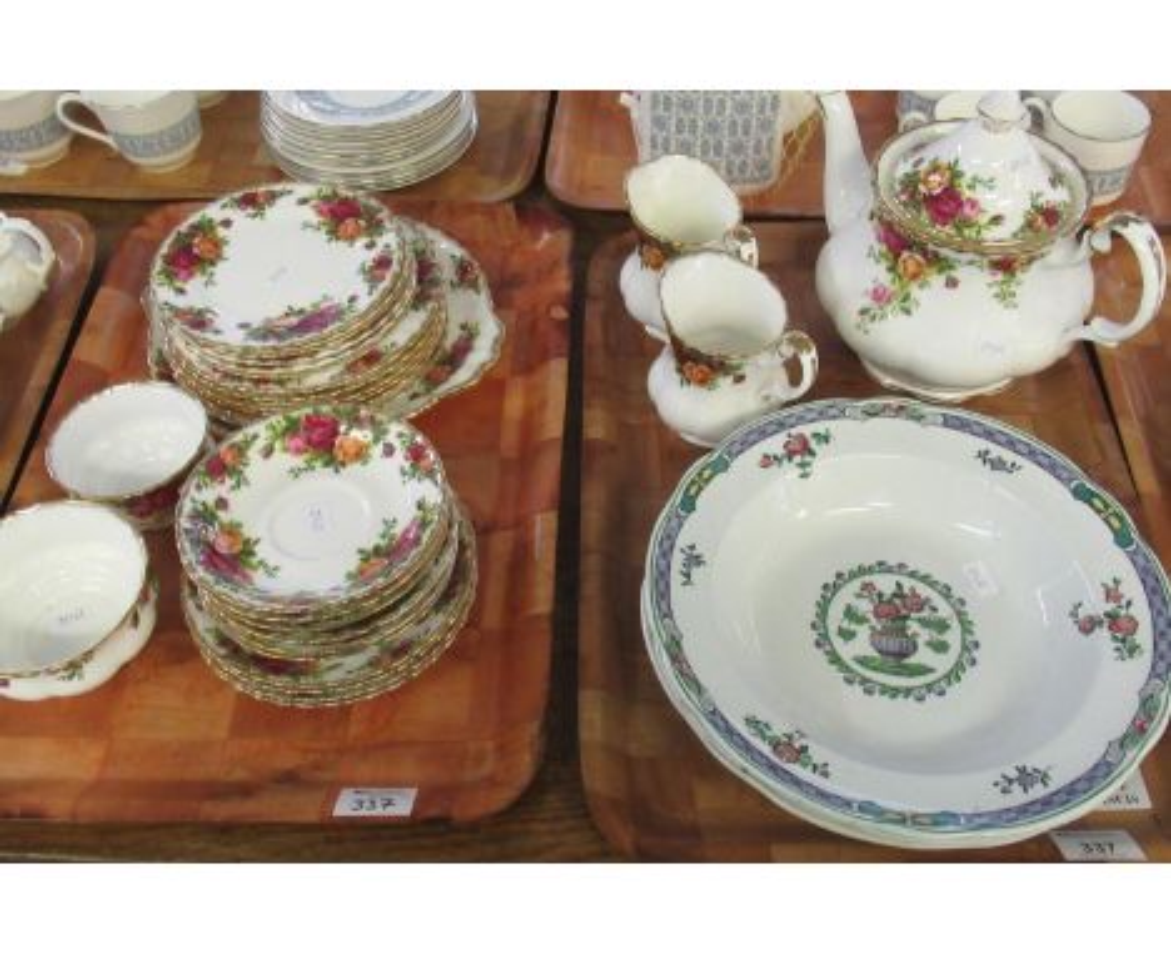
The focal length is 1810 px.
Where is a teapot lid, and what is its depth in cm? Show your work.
Pixel: (982, 183)
Edges: (876, 176), (1087, 191)
Size in pixels = sqrt((1087 - 876)**2 + (191 - 176)**2) = 212 px
Real size ~ 11.7 cm
Depth = focal length * real size / size in pixels = 1810 * 11.7 / 212 = 99.9 cm
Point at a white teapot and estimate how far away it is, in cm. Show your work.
Pixel: (967, 251)
Edges: (826, 208), (1157, 309)
Size in pixels = sqrt((1157 - 826)**2 + (309 - 208)**2) = 346 px
Real size ~ 19.7 cm
Depth = focal length * real size / size in pixels = 1810 * 19.7 / 346 = 103.1 cm
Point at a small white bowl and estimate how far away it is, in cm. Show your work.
Pixel: (131, 449)
Edges: (51, 474), (206, 426)
Size in pixels = sqrt((206 - 51)**2 + (474 - 426)**2) = 162 px
Real size ~ 9.6 cm
Depth = focal length * real size / size in pixels = 1810 * 9.6 / 162 = 107.3 cm
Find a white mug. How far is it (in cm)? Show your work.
Pixel: (724, 349)
Edges: (724, 254), (724, 436)
Size in pixels = 436 - 254 = 182 px
Real size ~ 10.6 cm
Depth = focal length * real size / size in pixels = 1810 * 10.6 / 182 = 105.4 cm
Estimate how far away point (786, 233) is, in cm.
121.5
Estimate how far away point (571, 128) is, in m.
1.304
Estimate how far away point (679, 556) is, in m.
0.979
